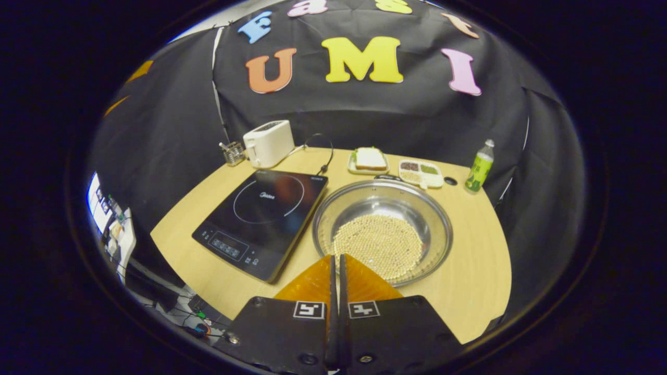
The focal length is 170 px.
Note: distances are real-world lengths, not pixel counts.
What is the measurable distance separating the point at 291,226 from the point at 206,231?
221 mm

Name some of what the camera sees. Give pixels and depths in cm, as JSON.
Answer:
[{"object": "induction cooktop", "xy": [260, 219], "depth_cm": 34.3}, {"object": "pot", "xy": [383, 229], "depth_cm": 36.2}]

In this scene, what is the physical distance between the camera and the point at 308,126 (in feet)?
2.657

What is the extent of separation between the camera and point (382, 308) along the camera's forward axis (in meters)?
0.061

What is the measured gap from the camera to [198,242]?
0.276 metres

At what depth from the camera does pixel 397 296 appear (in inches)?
3.04

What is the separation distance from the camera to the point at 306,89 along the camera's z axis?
2.214 ft

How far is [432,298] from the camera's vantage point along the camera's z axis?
21.3 centimetres

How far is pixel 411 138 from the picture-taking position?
711mm

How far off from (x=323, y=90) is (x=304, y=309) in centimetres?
86.1

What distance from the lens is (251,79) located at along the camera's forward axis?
2.093ft

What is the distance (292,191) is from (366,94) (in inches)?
23.81

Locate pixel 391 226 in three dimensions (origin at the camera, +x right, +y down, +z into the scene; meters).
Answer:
(0.132, 0.094, 0.365)

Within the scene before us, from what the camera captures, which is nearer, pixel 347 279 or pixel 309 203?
pixel 347 279

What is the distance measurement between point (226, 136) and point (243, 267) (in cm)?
97.7

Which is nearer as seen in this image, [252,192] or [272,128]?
[252,192]

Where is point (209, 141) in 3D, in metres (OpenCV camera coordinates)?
(-0.756, -0.341, 0.760)

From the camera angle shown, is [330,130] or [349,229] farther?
[330,130]
